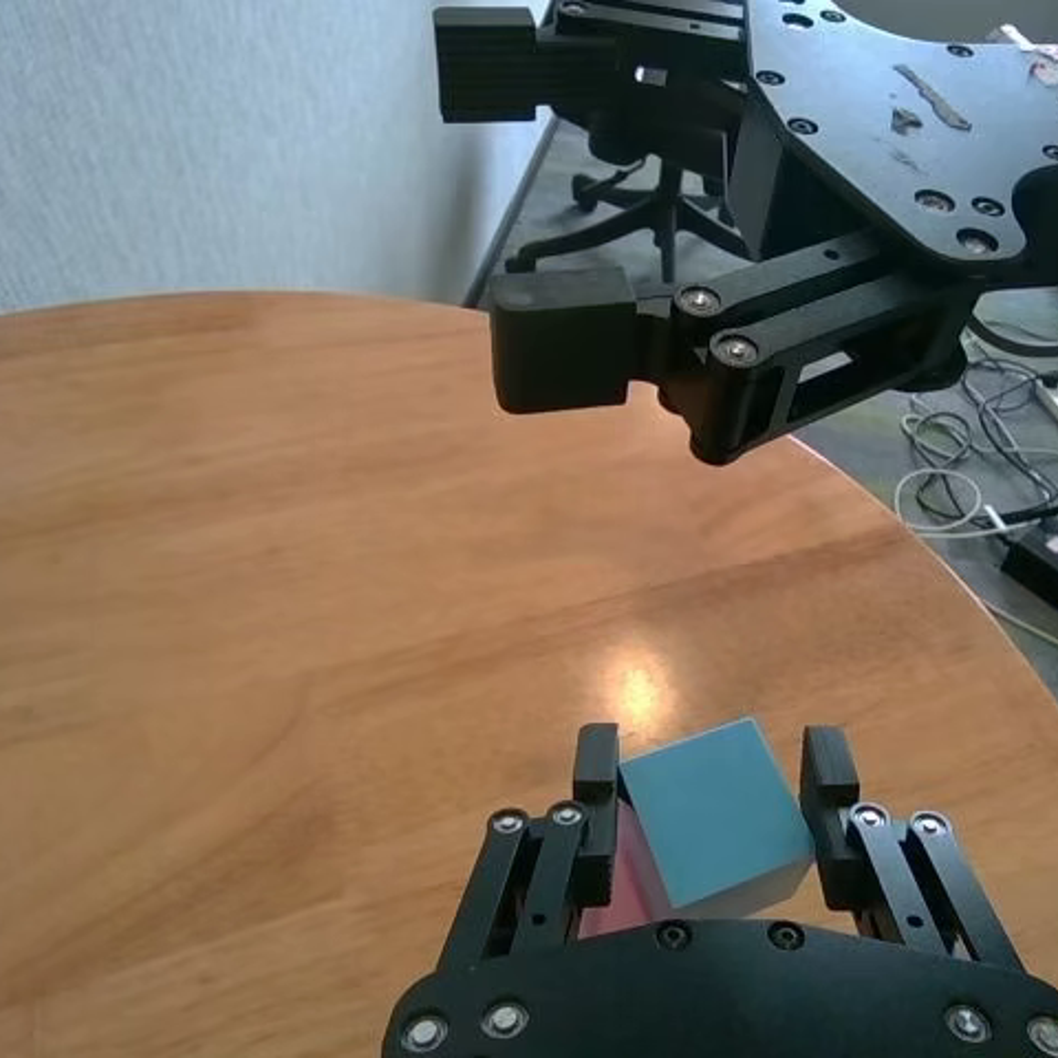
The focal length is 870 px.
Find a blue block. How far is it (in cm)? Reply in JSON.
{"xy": [715, 803], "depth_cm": 16.9}
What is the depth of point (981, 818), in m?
0.271
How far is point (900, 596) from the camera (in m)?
0.330
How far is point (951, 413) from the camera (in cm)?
165.0
